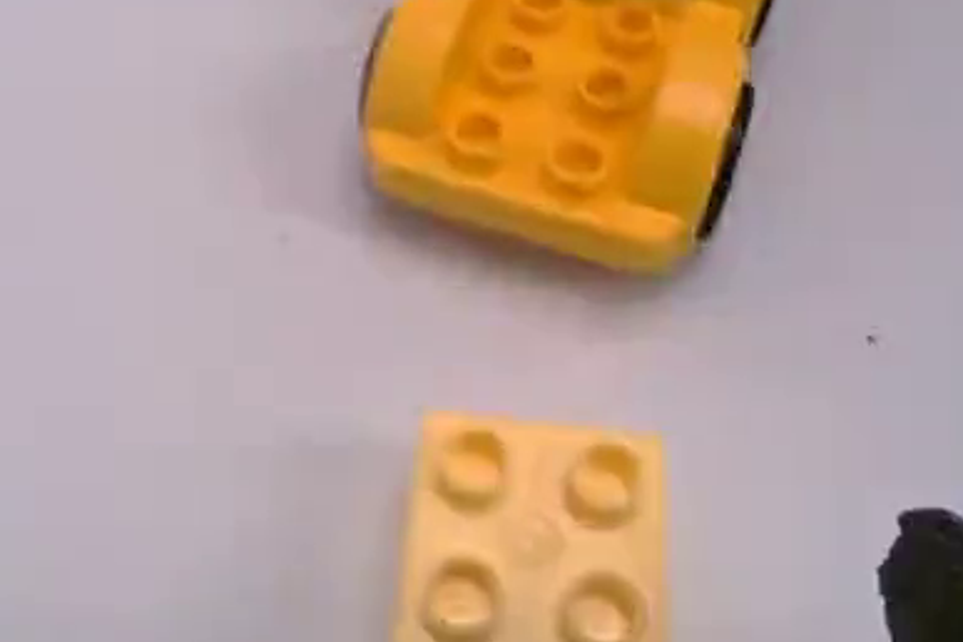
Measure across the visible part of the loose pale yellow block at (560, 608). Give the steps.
Real span ≈ 3.1 cm
Opposite edges: (396, 608), (665, 608)
Span in the image = 665 − 396 = 269 px
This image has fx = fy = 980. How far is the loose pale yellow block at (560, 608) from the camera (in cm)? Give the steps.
Distance = focal length × real span ÷ span in the image = 980 × 3.1 ÷ 269 = 11.3 cm
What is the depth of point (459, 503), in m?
0.120
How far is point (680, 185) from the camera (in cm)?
14.3
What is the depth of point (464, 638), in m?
0.110
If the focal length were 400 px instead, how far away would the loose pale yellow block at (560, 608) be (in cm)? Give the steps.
Distance = focal length × real span ÷ span in the image = 400 × 3.1 ÷ 269 = 4.6 cm
